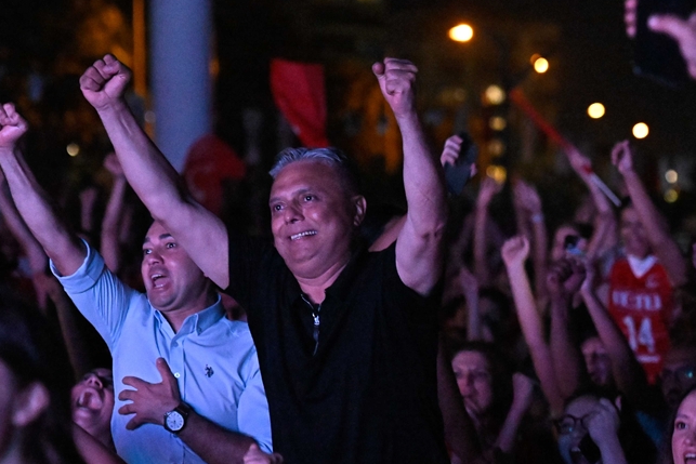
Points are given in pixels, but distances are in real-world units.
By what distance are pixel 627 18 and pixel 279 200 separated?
130 cm

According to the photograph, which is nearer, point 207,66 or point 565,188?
point 207,66

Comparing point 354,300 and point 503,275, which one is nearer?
point 354,300

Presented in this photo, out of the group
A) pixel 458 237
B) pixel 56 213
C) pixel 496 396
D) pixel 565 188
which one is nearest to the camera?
pixel 56 213

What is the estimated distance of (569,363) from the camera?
596 centimetres

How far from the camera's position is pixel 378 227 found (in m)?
4.35

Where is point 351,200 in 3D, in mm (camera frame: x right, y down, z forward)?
(10, -93, 4028)

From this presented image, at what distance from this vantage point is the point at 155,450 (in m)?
4.36

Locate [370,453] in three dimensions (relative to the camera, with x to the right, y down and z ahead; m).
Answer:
(0.06, 0.61, 3.76)

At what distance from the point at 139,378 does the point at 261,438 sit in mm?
440

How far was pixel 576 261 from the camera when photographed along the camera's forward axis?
6.62 metres

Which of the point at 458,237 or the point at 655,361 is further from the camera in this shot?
the point at 458,237

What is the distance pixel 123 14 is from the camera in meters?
58.7

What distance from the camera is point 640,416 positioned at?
19.2ft

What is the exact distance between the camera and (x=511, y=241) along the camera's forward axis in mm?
5713

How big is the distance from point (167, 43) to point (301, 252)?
24.8 feet

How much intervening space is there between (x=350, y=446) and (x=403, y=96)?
38.5 inches

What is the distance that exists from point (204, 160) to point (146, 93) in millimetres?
52654

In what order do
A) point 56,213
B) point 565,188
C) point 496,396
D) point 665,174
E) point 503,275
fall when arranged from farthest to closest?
point 665,174 > point 565,188 > point 503,275 > point 496,396 > point 56,213

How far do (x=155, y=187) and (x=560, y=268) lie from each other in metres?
3.01

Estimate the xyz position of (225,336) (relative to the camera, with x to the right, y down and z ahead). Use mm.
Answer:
(-406, 349, 4528)

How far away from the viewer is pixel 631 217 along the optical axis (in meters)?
8.03

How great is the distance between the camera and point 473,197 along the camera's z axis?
27.2m
